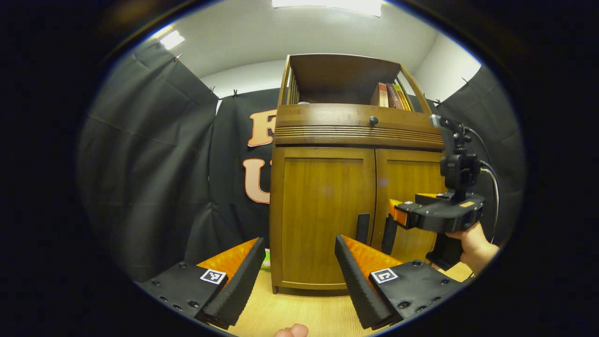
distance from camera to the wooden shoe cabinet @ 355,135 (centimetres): 41
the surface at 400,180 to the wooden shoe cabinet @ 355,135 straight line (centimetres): 21
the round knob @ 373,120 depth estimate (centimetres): 39
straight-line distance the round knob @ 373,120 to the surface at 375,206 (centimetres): 28
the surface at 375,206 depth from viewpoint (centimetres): 37
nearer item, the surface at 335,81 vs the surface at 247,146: surface at 335,81
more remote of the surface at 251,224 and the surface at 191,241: surface at 251,224
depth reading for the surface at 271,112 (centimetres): 101
